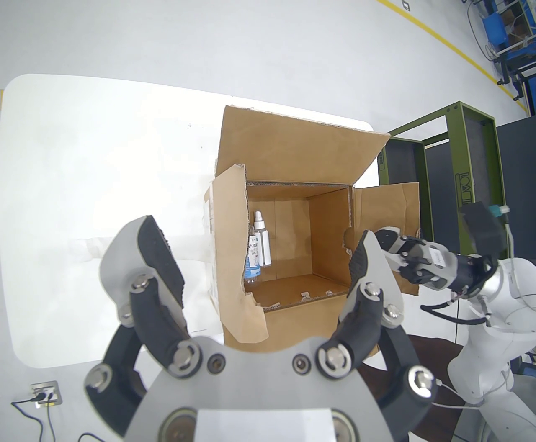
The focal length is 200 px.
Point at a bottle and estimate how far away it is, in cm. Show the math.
Location: (265, 257)
Opposite edges: (257, 211), (267, 266)
Apparent size = sqrt((267 - 257)^2 + (266 - 211)^2) = 56 px
Real size: about 13.8 cm
Distance from the camera = focal length * real size / apparent size = 200 * 13.8 / 56 = 49.3 cm
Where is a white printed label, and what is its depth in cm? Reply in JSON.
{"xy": [436, 253], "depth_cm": 30.2}
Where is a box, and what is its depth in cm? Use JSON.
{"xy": [291, 169], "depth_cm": 35.2}
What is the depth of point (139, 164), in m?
0.426
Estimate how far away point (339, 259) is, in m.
0.474
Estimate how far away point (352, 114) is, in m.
1.474
